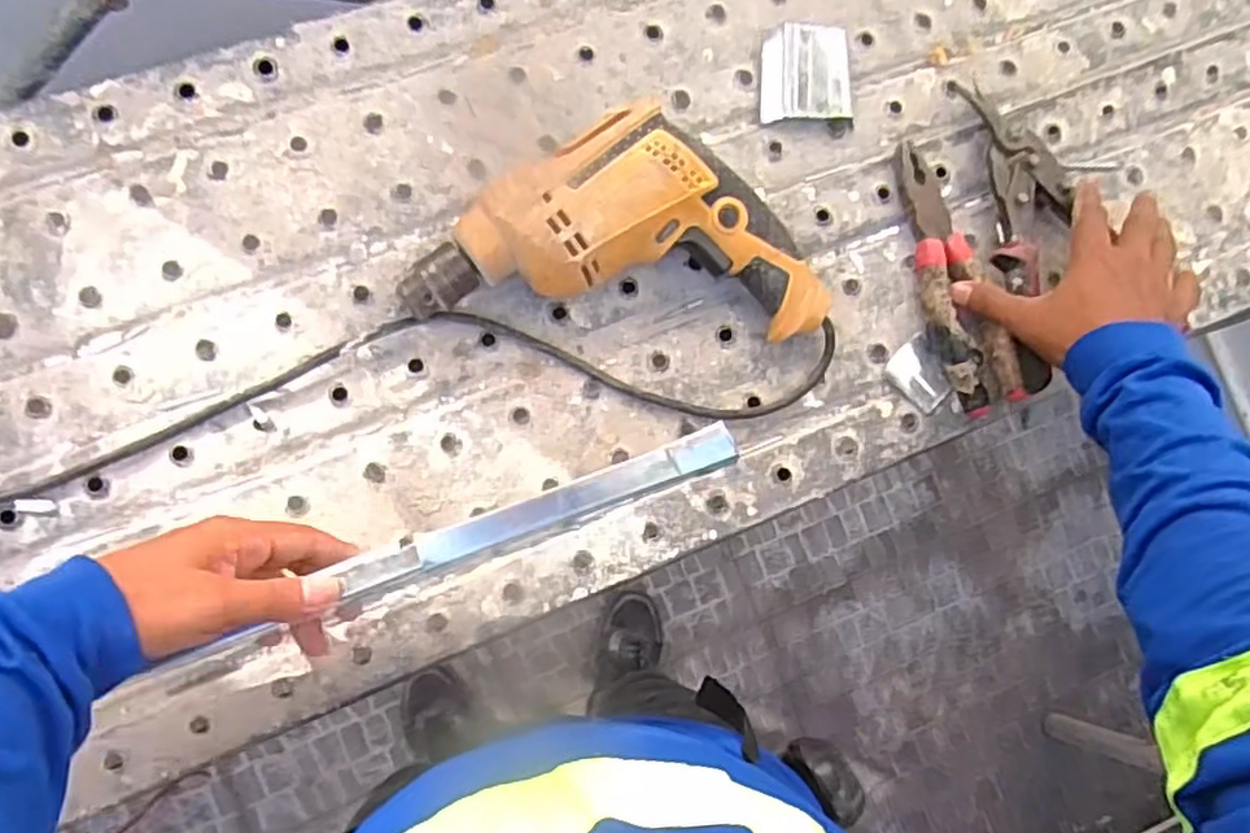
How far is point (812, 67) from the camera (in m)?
0.544
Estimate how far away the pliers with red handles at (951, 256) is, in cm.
55.6
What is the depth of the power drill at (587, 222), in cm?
50.1
